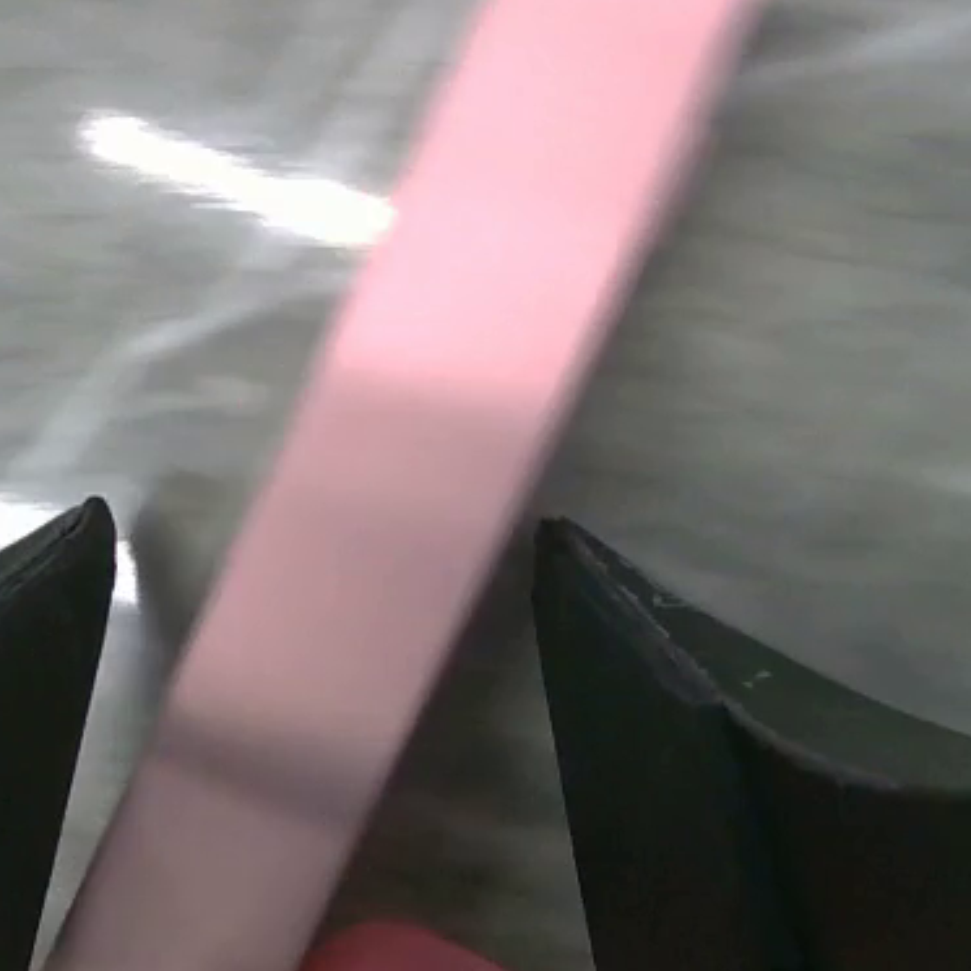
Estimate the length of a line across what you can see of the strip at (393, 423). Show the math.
Physical span ≈ 2.7 cm
Endpoints: (308, 385), (529, 485)
Span in pixels = √((529 − 308)² + (485 − 385)²) = 243 px
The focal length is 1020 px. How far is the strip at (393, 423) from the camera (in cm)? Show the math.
Depth = focal length × physical span / span in pixels = 1020 × 2.7 / 243 = 11.3 cm
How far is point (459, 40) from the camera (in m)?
0.154
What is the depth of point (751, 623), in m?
0.150
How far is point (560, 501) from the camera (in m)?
0.153
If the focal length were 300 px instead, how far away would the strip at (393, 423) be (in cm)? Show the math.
Depth = focal length × physical span / span in pixels = 300 × 2.7 / 243 = 3.3 cm
